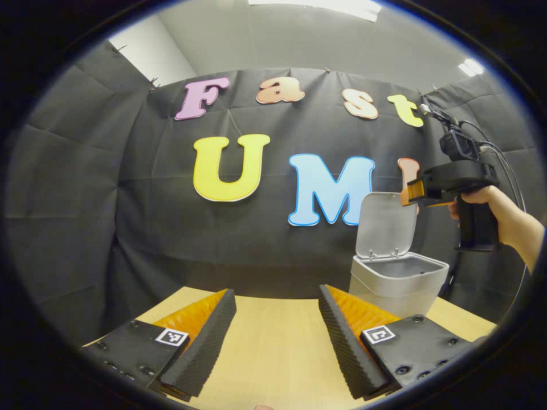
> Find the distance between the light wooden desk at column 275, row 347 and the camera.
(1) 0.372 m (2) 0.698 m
1
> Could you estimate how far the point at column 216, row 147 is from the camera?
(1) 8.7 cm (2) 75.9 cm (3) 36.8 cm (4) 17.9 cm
2
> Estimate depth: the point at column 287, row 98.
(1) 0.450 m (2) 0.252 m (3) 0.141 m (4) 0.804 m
4
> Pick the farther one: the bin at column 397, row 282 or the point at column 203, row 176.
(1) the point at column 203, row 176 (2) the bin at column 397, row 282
1
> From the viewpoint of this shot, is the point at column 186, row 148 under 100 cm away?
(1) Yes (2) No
1
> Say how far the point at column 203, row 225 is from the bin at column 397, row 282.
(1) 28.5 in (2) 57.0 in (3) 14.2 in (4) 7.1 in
1
